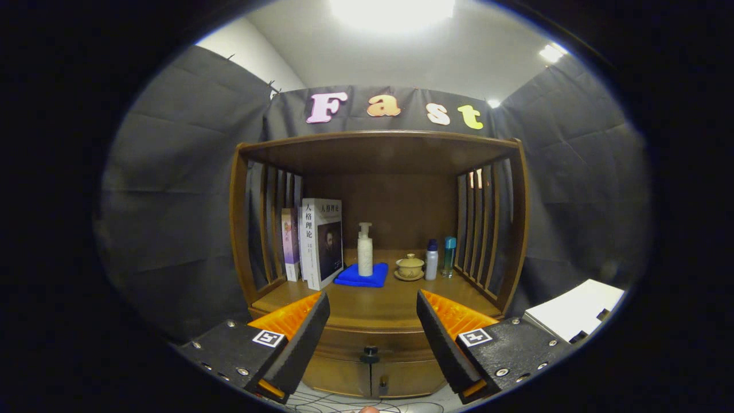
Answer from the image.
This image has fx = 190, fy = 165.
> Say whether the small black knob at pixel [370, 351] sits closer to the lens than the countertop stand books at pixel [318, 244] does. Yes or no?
Yes.
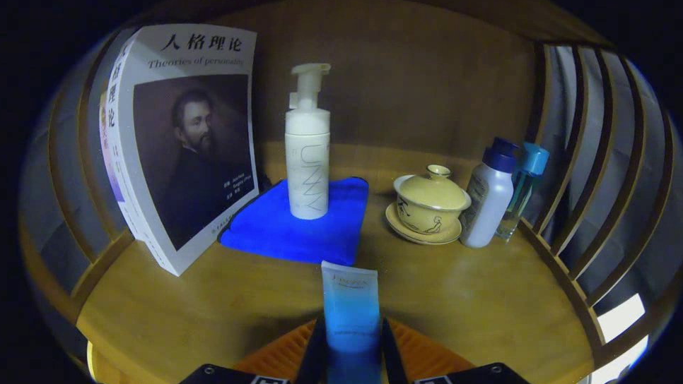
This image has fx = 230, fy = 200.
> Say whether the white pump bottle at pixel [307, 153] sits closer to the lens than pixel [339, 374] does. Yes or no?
No.
